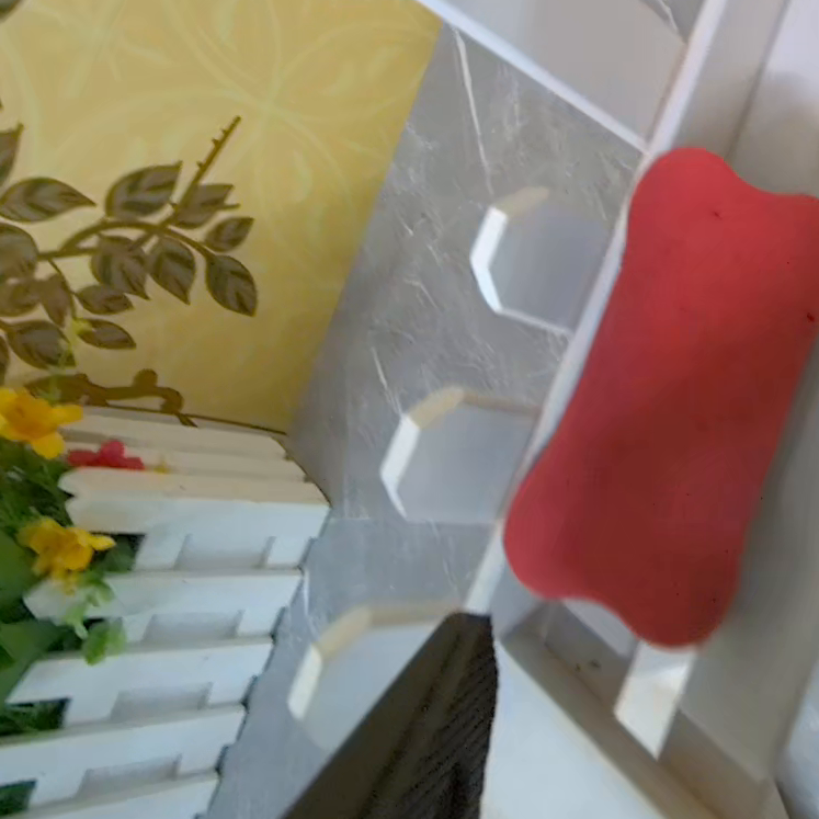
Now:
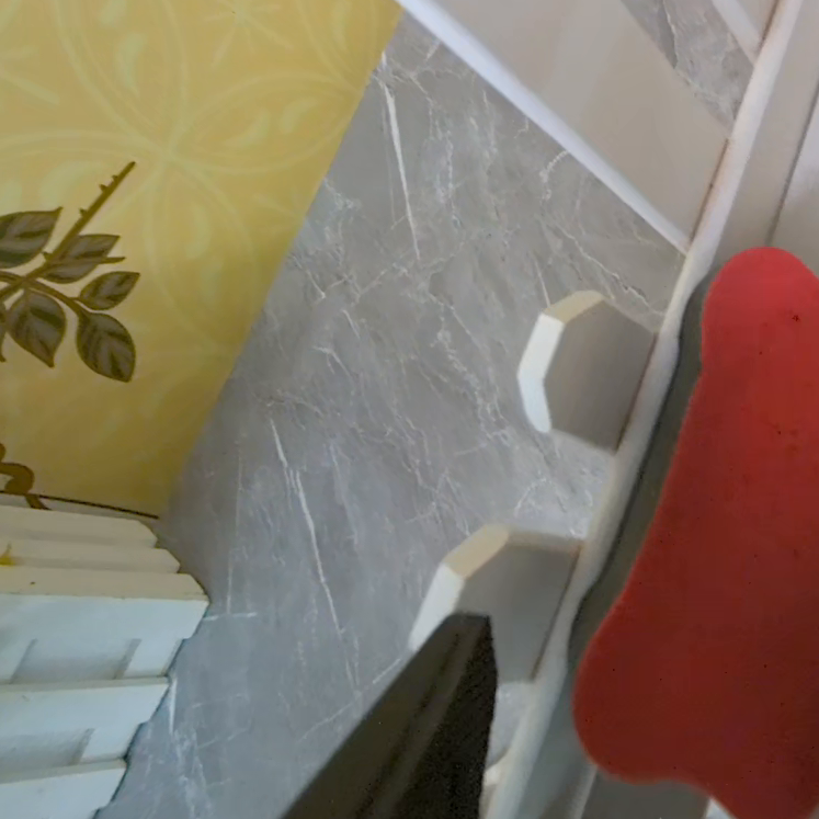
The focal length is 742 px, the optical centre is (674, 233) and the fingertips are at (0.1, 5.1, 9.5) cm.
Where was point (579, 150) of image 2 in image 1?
[526, 66]
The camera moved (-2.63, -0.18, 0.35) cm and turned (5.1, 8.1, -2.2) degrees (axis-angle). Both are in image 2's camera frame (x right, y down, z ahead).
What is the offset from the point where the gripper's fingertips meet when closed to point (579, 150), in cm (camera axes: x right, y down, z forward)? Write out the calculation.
Same point in image 1: (526, 66)
Lens distortion: small
With the camera's turn undone = (526, 66) rotated by (-5.1, -8.1, 2.2) degrees = (422, 122)
Disparity in x = 422 - 579 = -157 px
Pixels from centre = 422 - 674 = -252 px
Depth = (focal length * move right - pixels from centre * move ahead) / disparity = (742 * (-2.63) - (-252) * 0.35) / (-157) = (-1951.46 - (-88.2)) / (-157) = -1863.26 / (-157) = 11.9 cm
Right of the camera = (x - centre x) * depth / focal length = (579 - 674) * 11.9 / 742 = -1.5 cm
Down from the camera = (y - centre y) * depth / focal length = (150 - 233) * 11.9 / 742 = -1.3 cm
From the fingertips = (right, down, depth) - fingertips = (-1.5, -1.3, 11.9) - (0.1, 5.1, 9.5) = (-1.6, -6.4, 2.4) cm
Between the fingers? no
